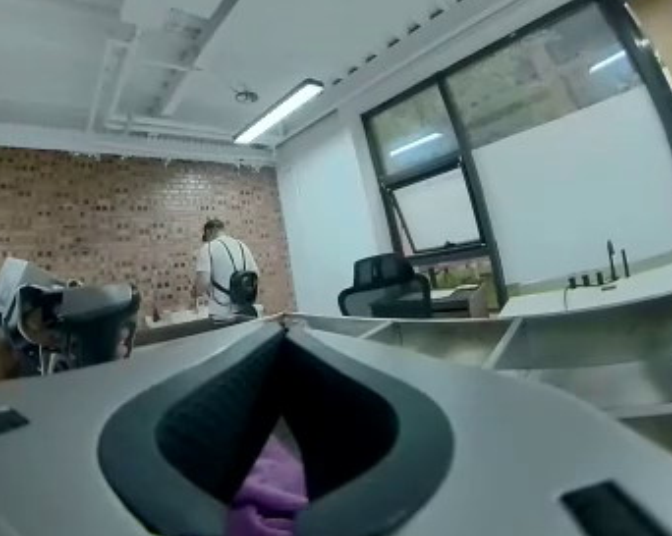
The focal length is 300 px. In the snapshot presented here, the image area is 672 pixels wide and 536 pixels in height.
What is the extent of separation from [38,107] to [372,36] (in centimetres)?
325.5

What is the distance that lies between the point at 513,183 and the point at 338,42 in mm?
1814

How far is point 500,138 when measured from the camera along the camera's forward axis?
210.0 cm

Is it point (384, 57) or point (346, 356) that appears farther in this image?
point (384, 57)

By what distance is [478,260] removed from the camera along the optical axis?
7.863 ft

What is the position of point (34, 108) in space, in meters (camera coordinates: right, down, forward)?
(-2.899, -1.323, 1.690)

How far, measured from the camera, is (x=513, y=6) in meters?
1.527

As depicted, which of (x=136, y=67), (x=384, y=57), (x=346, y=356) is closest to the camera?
(x=346, y=356)

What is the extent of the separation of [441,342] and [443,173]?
2.029 metres

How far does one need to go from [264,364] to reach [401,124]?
299.1cm

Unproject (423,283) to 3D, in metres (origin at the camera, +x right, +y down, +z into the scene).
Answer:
(0.465, 0.093, 1.622)

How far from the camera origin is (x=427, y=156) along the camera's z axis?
2532 millimetres

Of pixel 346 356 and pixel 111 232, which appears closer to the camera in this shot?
pixel 346 356

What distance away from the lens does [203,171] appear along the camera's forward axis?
10.319ft

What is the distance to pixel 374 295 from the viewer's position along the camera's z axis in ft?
5.471

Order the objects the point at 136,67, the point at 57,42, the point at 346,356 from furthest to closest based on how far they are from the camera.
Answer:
the point at 136,67 > the point at 57,42 > the point at 346,356

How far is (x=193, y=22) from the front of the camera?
1.414 meters

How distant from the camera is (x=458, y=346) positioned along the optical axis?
0.802 m

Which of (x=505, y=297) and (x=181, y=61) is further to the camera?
(x=505, y=297)

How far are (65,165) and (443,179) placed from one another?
146.36 inches

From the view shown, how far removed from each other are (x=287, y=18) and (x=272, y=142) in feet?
6.388

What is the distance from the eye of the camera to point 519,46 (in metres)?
1.763

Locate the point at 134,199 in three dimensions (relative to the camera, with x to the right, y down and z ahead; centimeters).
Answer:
(-212.5, -62.8, 265.3)
